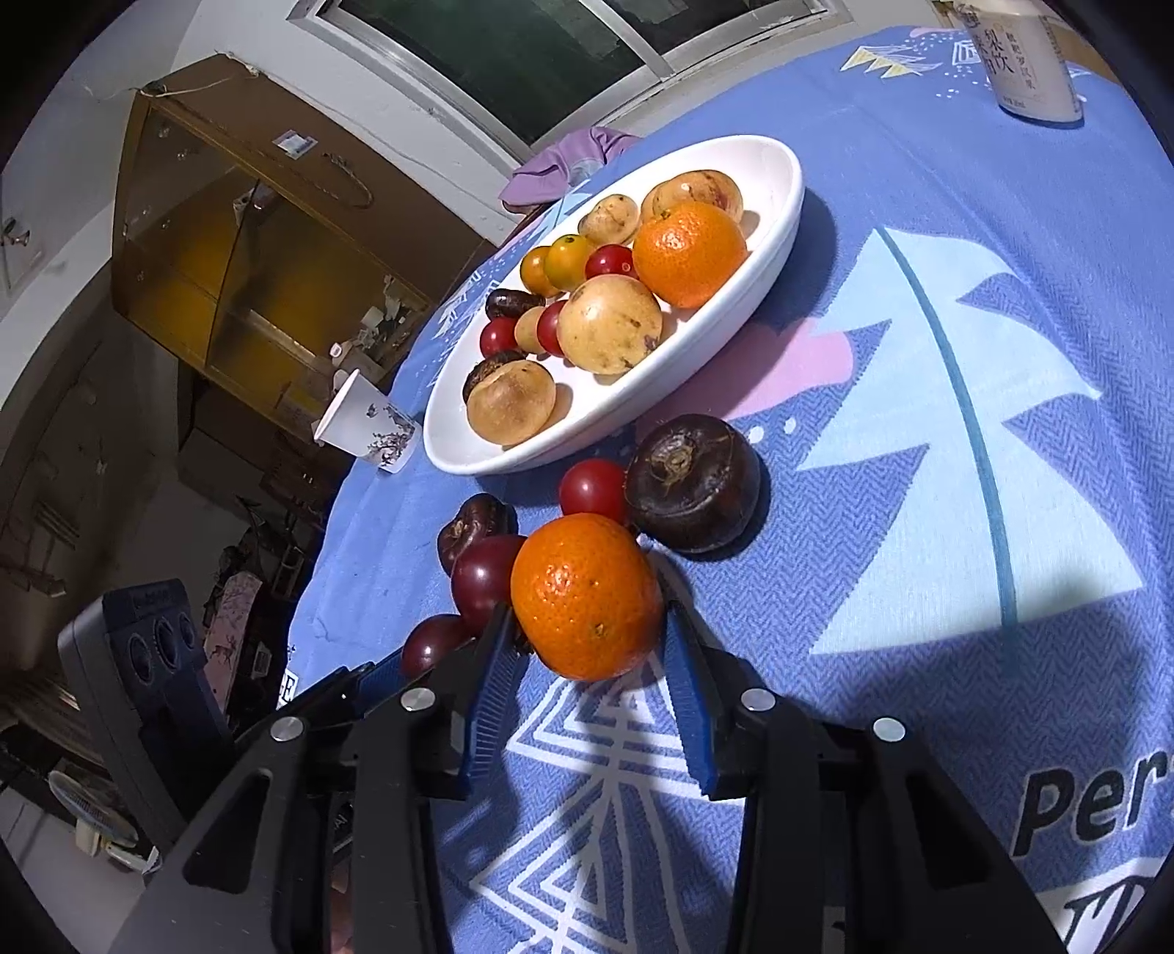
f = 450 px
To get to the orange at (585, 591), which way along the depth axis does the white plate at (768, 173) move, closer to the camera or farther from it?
closer
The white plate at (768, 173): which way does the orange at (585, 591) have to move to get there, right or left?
right
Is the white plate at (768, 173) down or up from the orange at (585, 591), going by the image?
up
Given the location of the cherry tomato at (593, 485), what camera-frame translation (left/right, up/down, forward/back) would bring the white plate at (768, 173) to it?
left by 3.4in, then down by 6.2in, then back by 0.9in
